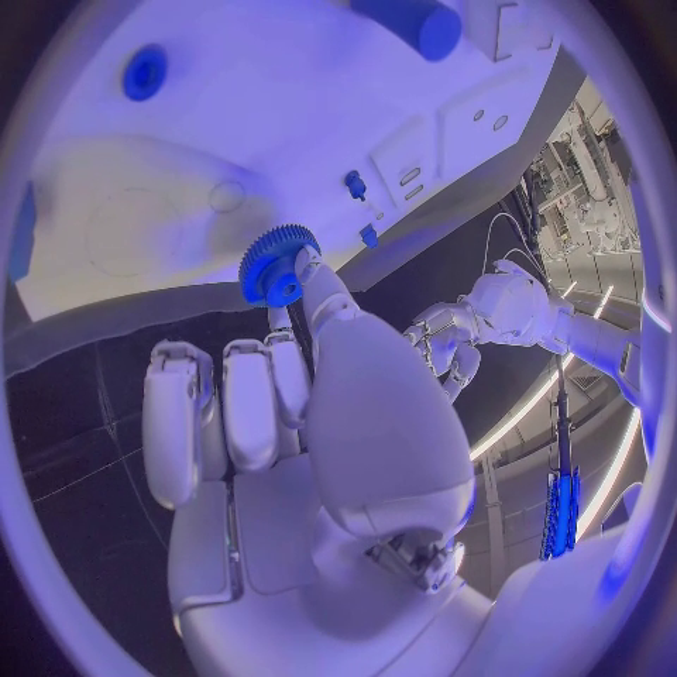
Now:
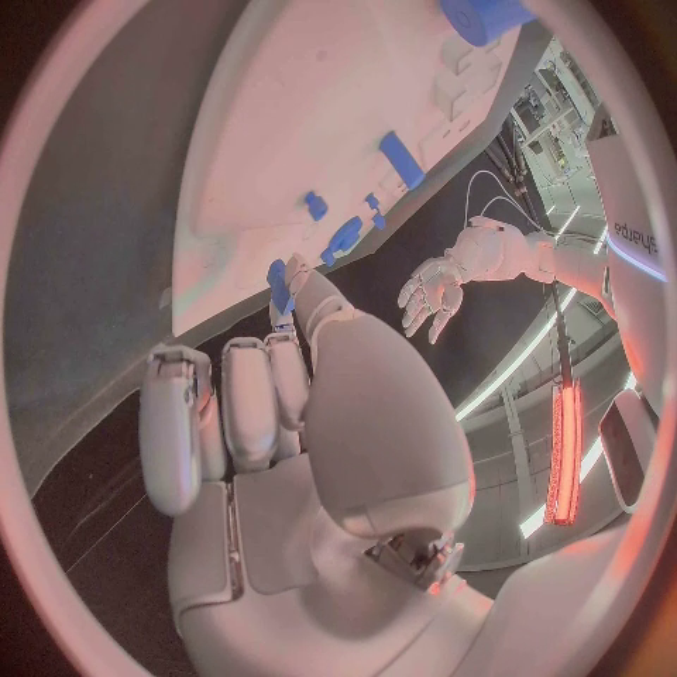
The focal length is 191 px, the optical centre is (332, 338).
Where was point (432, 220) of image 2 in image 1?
[432, 269]
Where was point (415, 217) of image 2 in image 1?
[414, 262]
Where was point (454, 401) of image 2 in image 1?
hidden
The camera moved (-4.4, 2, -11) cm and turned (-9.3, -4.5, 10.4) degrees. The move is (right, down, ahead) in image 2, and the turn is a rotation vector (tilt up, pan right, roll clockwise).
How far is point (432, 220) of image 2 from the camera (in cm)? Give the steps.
Same point in image 1: (432, 269)
Lens distortion: too large to triangulate
Depth by eye ≈ 65.0 cm
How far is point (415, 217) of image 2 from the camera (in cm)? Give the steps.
Same point in image 1: (414, 262)
Lens distortion: too large to triangulate
Depth by eye ≈ 67.7 cm
